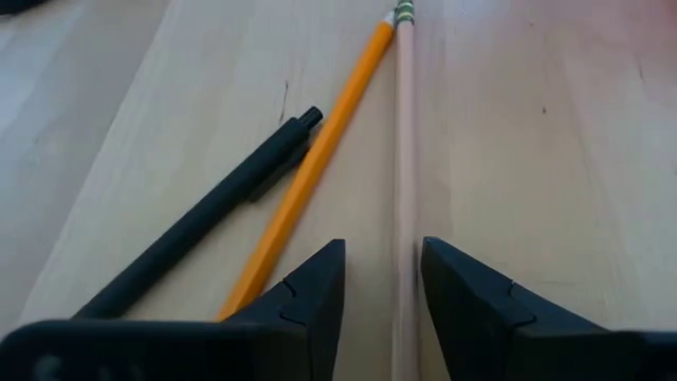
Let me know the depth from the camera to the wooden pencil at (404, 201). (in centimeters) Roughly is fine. Looks like 10 centimeters.
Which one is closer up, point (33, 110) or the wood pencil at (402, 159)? The wood pencil at (402, 159) sits closer.
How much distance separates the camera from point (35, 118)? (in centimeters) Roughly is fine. Point (35, 118) sits about 14 centimeters away.
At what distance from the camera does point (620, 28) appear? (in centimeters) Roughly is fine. 14 centimeters from the camera.
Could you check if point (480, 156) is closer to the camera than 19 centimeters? Yes.
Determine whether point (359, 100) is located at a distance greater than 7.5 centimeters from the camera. Yes.
